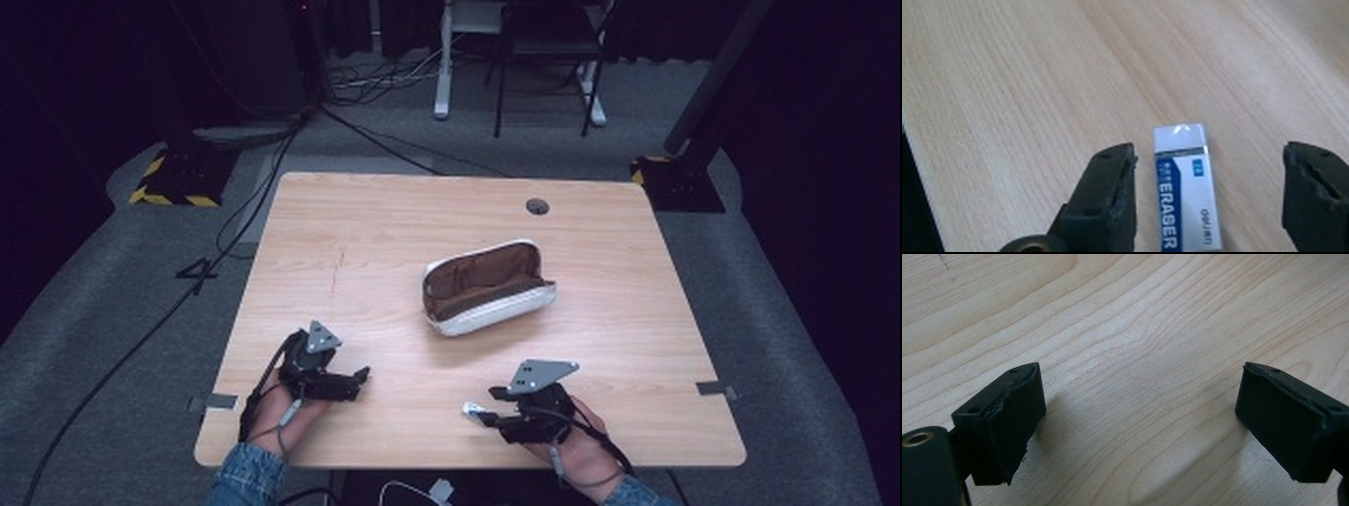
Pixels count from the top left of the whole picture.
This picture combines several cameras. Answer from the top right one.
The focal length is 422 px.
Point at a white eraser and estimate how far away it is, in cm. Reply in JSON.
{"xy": [1185, 193], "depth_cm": 12.4}
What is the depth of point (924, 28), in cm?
18.0
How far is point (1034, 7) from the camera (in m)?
0.182
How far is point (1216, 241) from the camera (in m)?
0.118
